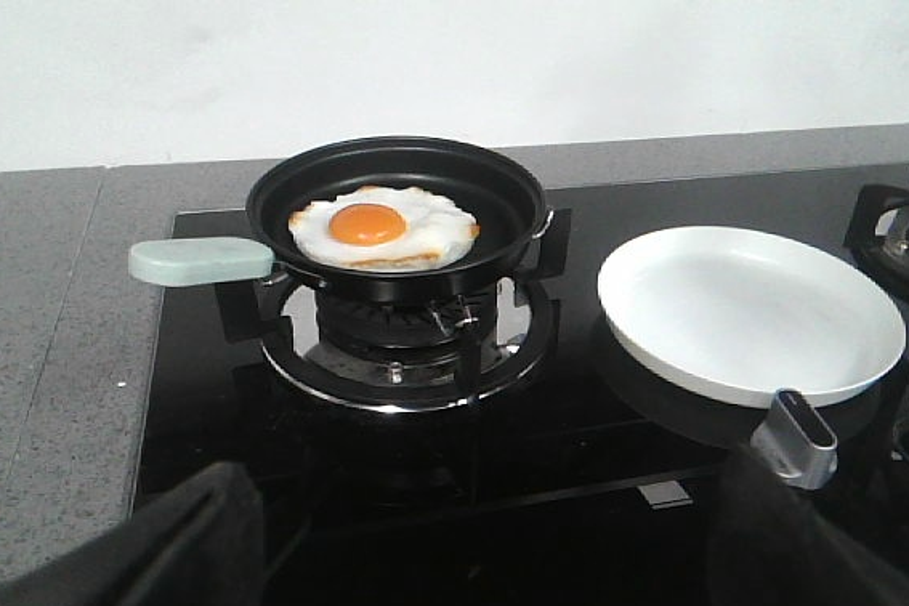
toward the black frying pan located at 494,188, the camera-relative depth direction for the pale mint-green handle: farther
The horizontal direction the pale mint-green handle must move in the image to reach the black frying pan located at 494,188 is right.
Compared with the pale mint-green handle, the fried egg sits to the right in the photo.
